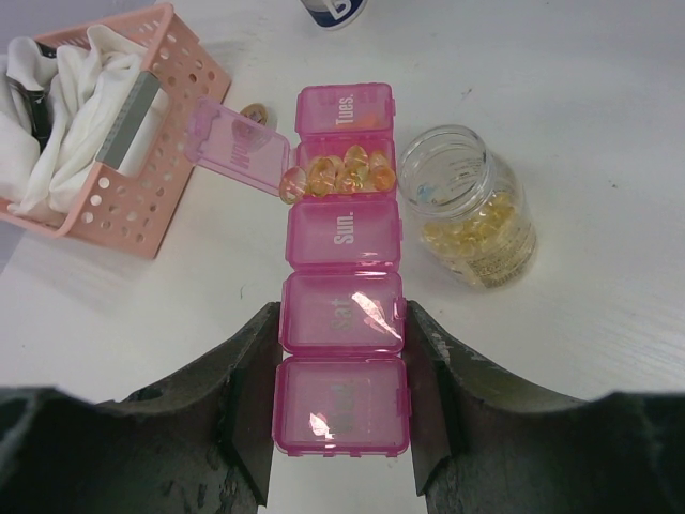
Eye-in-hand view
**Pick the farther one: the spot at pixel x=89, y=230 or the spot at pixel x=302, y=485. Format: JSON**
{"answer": "spot at pixel x=89, y=230"}

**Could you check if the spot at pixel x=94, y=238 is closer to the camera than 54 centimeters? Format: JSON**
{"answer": true}

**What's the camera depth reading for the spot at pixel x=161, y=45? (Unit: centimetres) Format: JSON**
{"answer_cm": 32.6}

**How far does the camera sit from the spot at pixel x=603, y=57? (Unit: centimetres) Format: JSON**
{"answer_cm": 23.2}

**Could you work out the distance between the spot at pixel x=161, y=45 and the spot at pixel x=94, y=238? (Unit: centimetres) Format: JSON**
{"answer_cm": 16.0}

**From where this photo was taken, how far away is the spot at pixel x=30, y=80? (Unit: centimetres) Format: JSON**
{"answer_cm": 37.2}

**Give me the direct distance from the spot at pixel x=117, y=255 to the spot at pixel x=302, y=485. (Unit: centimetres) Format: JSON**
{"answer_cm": 29.2}

